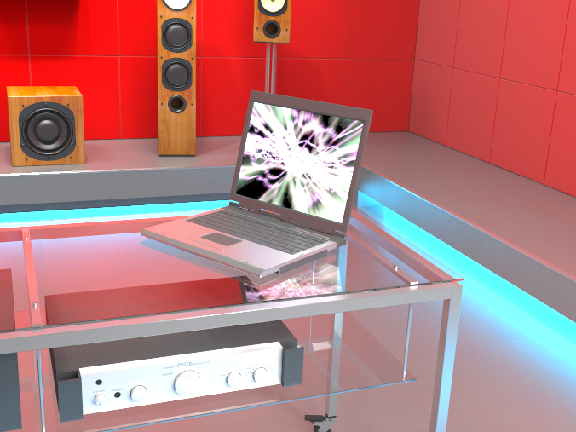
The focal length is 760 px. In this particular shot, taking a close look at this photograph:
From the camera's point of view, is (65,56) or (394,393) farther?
(65,56)

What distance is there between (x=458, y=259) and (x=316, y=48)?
6.50 feet

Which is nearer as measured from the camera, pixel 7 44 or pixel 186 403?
pixel 186 403

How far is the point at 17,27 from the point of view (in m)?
4.29

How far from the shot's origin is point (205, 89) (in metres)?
4.76

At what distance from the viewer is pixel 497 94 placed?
4.34 meters

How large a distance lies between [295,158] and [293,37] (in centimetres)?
334

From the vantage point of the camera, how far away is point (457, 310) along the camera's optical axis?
1.47 metres

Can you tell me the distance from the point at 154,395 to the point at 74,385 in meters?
0.14

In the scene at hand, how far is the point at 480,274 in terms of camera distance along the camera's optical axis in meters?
3.39

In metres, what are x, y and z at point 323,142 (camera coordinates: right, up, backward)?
(0.08, 0.16, -1.63)

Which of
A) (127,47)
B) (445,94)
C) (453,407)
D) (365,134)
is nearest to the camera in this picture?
(365,134)

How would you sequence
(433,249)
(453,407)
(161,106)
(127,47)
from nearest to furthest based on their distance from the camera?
(453,407) < (433,249) < (161,106) < (127,47)

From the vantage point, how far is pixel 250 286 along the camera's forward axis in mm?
1369

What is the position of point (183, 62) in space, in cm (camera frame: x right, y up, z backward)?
(-57, 83, -413)

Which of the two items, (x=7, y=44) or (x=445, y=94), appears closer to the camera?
(x=7, y=44)

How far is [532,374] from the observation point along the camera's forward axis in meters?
2.52

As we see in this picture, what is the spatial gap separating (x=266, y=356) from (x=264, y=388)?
81mm

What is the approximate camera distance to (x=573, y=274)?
8.95 ft

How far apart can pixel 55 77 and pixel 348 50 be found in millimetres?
1862

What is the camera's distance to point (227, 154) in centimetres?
439

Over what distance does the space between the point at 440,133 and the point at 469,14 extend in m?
0.79

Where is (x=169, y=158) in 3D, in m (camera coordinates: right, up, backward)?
(-0.65, 0.32, -4.22)
